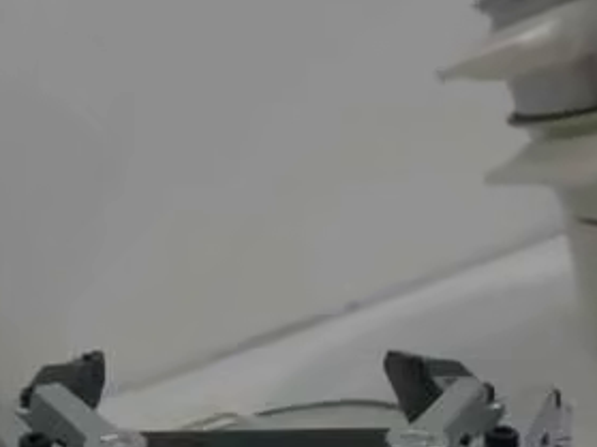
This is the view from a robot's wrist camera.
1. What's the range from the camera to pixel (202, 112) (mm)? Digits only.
685
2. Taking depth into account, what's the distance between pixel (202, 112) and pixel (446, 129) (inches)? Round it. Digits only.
9
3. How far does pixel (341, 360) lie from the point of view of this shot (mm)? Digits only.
592
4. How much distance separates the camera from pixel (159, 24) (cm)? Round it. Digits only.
67
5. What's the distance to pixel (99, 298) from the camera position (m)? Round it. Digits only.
0.70
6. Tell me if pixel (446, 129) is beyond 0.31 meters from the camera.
Yes
